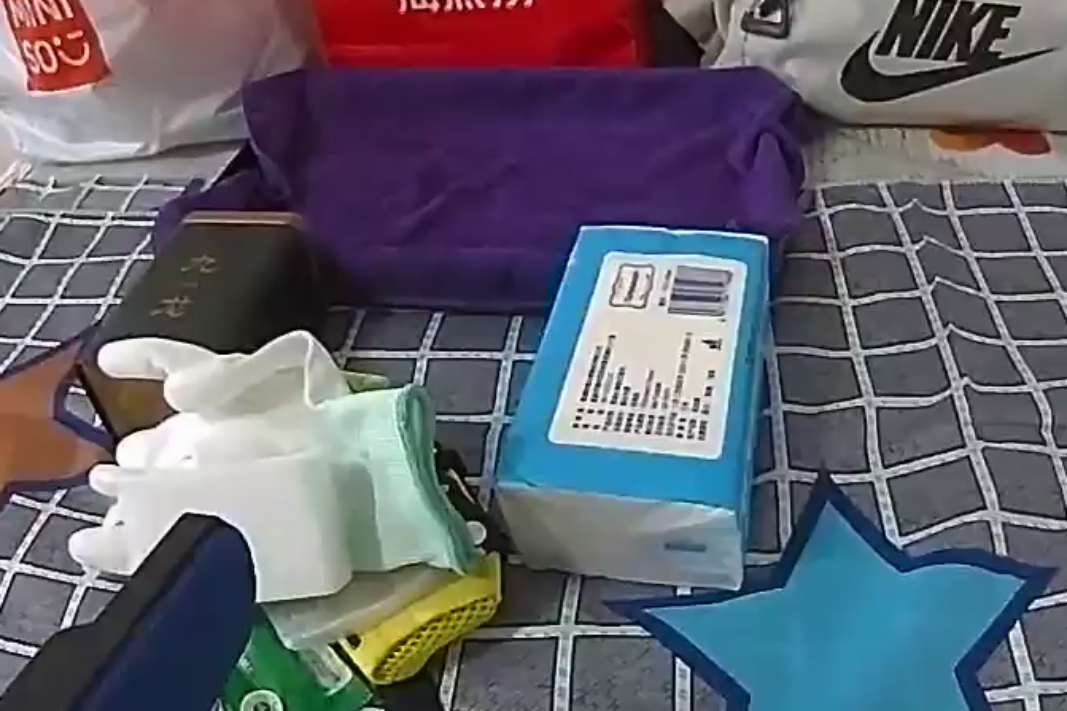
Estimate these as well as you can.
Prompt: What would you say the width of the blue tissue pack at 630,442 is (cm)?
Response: 9 cm.

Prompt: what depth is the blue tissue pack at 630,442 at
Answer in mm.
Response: 356 mm.

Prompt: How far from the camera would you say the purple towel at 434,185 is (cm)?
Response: 59 cm.

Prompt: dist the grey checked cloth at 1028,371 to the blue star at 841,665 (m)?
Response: 0.19 m.

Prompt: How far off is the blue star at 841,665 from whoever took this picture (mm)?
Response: 332 mm.

